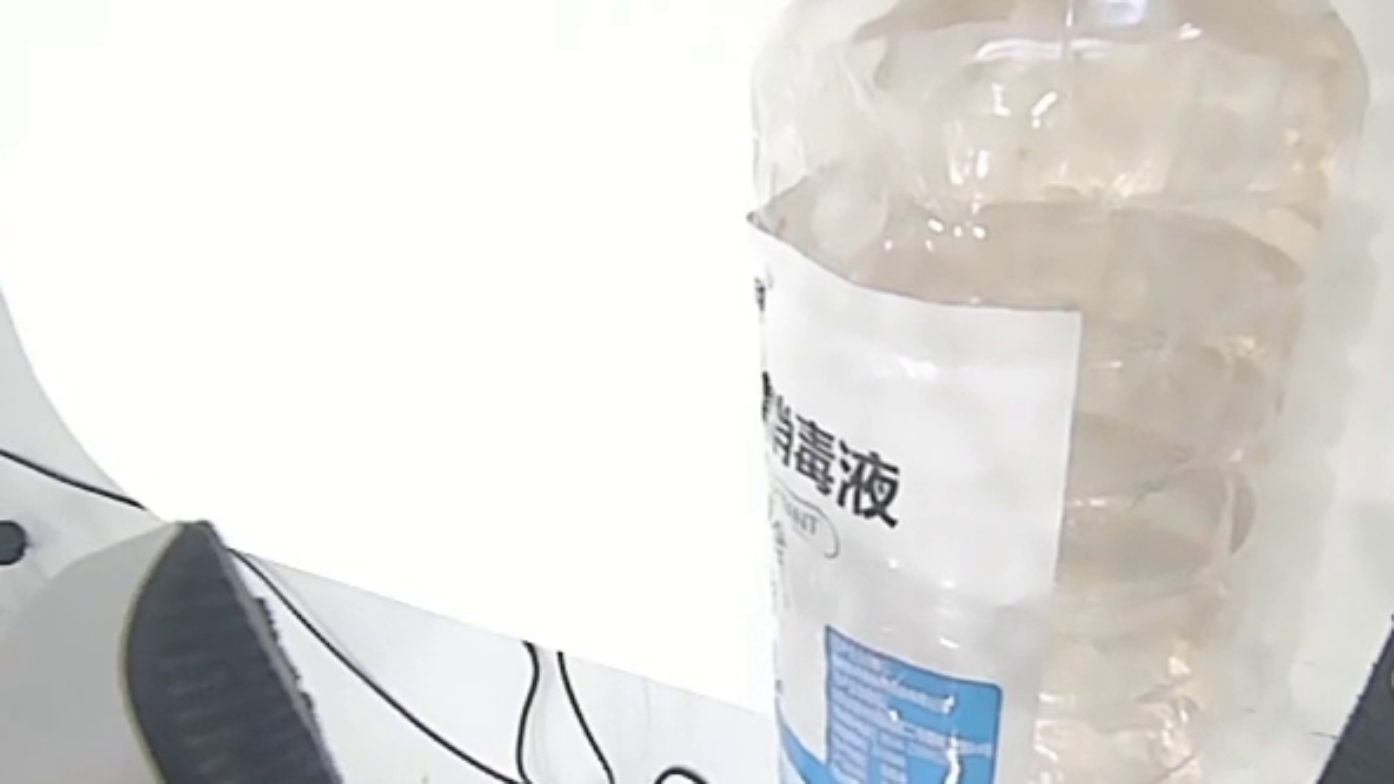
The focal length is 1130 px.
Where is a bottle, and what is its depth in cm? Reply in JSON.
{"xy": [1051, 125], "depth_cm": 9.7}
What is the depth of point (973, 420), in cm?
10.7
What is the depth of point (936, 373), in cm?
10.5
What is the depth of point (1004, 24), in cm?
9.6
